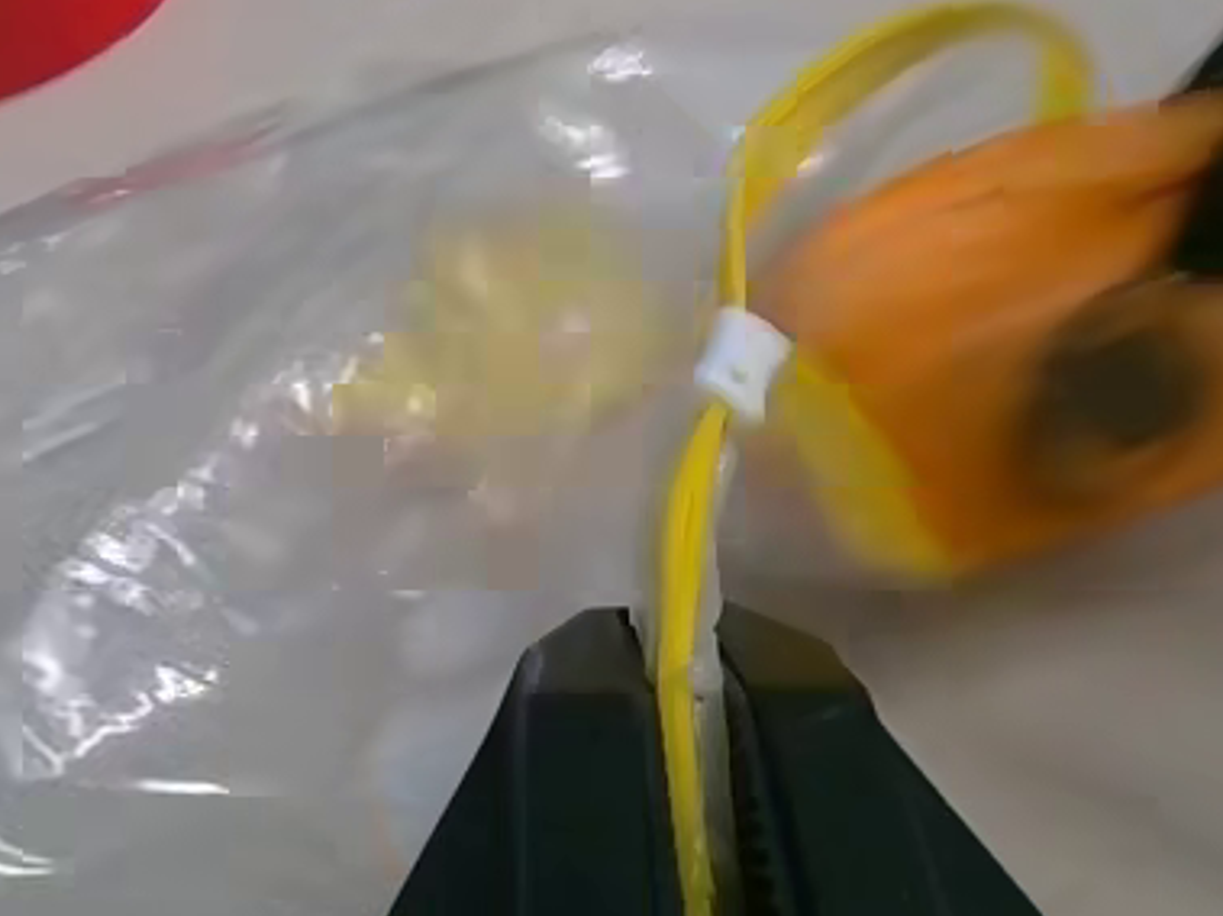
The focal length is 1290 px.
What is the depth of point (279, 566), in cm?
18.9
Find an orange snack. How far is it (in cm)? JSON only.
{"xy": [1066, 391], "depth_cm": 13.2}
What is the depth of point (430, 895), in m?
0.07
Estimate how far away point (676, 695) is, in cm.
8.0
